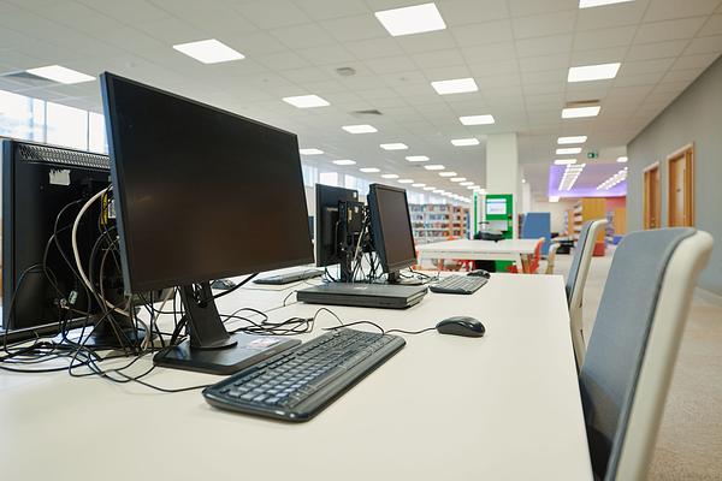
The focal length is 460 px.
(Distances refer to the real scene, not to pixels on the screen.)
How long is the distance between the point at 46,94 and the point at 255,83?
3212mm

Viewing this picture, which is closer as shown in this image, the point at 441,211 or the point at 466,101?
the point at 466,101

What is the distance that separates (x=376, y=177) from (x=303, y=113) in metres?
8.85

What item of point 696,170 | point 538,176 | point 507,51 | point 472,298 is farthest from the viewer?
point 538,176

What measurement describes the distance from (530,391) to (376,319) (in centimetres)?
64

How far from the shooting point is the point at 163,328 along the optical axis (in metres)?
1.25

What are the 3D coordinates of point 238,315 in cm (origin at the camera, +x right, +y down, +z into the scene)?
(-38, 23, 142)

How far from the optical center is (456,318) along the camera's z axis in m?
1.17

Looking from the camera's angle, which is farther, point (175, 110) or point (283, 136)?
point (283, 136)

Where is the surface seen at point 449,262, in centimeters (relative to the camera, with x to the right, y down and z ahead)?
(149, 37, 769)

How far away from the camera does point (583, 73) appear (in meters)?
5.77

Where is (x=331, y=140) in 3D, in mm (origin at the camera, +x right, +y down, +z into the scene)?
(-645, -2199, 10016)

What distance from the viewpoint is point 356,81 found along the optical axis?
6055 mm

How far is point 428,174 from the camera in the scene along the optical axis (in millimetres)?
16125

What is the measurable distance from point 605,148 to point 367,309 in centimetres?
1180

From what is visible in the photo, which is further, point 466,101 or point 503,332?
point 466,101

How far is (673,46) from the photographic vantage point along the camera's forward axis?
4.84m

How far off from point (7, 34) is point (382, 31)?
3.77 meters

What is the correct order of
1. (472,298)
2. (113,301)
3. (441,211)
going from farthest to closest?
(441,211), (472,298), (113,301)

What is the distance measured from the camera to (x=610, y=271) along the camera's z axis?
1011 mm

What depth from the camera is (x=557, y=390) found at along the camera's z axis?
76cm

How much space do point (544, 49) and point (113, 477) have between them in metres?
5.50

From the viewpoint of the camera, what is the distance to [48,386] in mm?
801
